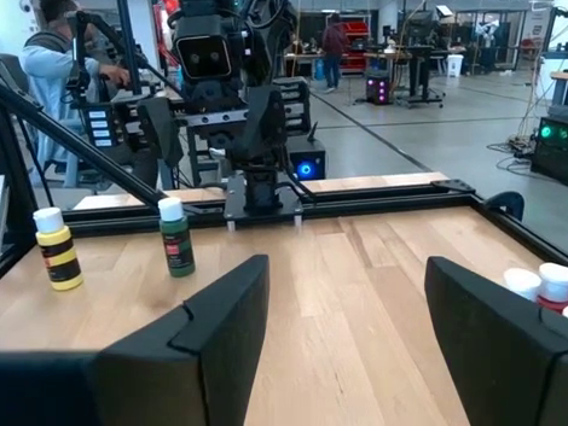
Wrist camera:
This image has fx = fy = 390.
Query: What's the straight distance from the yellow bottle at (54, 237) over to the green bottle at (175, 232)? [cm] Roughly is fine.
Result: 14 cm
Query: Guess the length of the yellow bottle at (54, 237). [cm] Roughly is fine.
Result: 10 cm
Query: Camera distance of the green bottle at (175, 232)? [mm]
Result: 481 mm
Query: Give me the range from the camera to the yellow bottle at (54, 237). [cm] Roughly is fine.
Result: 45 cm
